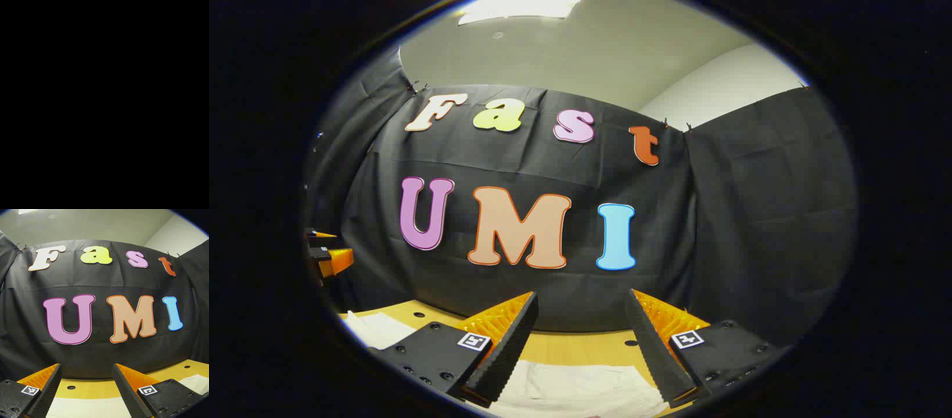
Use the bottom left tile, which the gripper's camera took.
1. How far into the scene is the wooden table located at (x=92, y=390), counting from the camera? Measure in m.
0.451
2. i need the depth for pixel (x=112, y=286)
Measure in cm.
62.5
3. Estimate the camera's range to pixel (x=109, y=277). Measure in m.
0.631
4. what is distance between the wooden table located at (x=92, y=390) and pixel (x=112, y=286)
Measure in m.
0.720
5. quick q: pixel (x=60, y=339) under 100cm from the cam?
Yes
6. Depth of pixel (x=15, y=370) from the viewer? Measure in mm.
424
